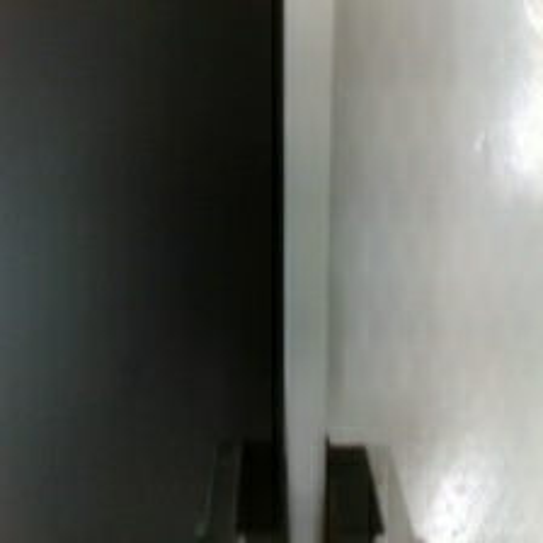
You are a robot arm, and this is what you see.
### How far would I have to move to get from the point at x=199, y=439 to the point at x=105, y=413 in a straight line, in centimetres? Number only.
2.5

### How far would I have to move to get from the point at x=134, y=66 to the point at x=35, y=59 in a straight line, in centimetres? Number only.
2.2

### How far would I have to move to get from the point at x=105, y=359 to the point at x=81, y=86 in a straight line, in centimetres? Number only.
3.9

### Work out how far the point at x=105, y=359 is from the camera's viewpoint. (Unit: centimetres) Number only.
10.1

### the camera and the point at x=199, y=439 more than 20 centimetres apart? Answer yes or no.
No

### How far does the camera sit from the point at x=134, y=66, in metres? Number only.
0.089

